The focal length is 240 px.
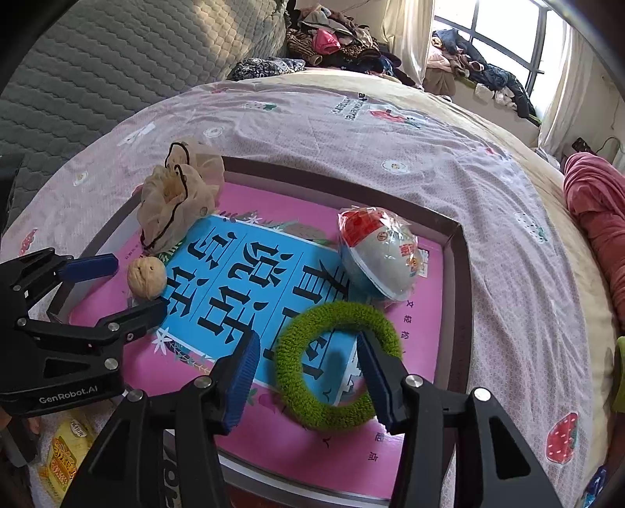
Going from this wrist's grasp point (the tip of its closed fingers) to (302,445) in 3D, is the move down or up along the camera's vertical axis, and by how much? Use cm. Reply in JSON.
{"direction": "down", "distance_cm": 6.1}

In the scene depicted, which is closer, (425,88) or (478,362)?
(478,362)

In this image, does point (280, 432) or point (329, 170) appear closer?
point (280, 432)

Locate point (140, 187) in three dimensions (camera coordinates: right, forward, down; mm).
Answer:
(-219, 237, -110)

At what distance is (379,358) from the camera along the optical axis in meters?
0.09

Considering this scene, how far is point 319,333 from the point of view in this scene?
13.8 cm

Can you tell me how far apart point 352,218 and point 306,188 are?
8.4 centimetres

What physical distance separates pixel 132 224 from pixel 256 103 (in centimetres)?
36.5

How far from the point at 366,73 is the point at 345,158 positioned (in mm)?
1394

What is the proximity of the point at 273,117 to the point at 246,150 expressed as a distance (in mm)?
129

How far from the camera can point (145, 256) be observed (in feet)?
0.59

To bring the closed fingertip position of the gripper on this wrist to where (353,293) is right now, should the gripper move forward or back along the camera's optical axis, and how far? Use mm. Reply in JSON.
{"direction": "forward", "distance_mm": 42}

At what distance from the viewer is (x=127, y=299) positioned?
154 mm

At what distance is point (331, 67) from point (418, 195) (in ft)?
4.71

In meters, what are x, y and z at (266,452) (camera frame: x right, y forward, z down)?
(-0.025, 0.107, 0.101)

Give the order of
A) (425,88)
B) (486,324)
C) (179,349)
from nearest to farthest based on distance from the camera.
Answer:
(179,349) < (486,324) < (425,88)

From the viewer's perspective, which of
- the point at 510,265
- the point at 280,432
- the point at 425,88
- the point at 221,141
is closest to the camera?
the point at 280,432

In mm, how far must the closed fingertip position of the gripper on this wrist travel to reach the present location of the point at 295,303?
40

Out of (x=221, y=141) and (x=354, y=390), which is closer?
(x=354, y=390)

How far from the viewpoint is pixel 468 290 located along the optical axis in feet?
0.48

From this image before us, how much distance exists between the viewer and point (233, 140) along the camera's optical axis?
28.6 cm

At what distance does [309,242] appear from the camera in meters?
0.20

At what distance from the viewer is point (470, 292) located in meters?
0.14

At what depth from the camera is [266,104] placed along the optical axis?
1.281ft

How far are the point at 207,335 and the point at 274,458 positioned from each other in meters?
0.09

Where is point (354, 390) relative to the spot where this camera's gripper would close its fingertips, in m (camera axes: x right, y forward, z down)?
(0.026, 0.003, 0.035)

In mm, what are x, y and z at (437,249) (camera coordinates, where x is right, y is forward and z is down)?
(116, 197, -21)
